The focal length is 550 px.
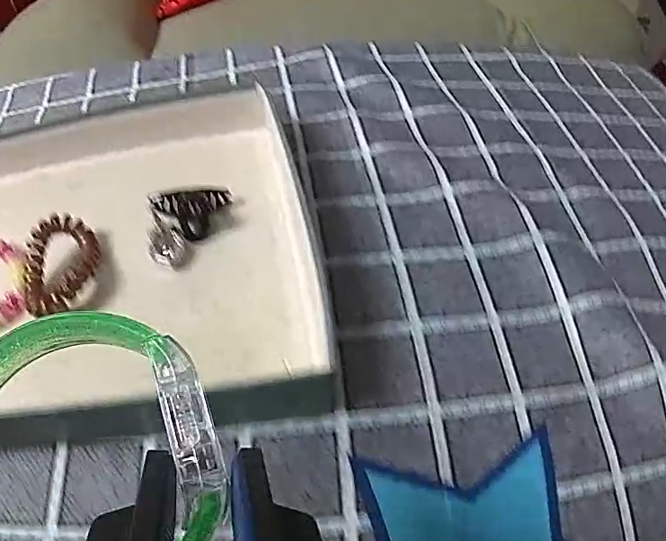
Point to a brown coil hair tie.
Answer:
[64, 264]

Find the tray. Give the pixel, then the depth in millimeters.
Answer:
(286, 391), 197 millimeters

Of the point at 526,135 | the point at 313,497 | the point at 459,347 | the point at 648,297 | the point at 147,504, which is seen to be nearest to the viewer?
the point at 147,504

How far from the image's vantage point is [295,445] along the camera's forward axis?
210mm

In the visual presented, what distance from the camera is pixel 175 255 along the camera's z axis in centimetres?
26.8

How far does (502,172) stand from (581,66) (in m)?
0.21

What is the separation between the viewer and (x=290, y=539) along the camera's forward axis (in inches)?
3.46

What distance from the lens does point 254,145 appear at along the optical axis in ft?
1.11

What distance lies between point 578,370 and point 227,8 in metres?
0.70

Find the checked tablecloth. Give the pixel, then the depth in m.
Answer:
[527, 274], 0.272 m

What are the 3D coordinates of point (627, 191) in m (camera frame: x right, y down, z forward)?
(0.197, -0.055, 0.325)

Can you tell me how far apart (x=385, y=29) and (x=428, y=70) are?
29.3 centimetres

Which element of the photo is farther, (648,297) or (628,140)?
(628,140)

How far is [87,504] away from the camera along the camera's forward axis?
187mm

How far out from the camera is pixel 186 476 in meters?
0.11

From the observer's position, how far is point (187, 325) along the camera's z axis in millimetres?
244

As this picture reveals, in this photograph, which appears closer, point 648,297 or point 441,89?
point 648,297

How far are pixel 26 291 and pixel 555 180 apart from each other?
0.31 m

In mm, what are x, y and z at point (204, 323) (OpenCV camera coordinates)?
(-58, 24, 246)

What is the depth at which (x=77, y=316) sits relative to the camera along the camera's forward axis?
0.426 feet
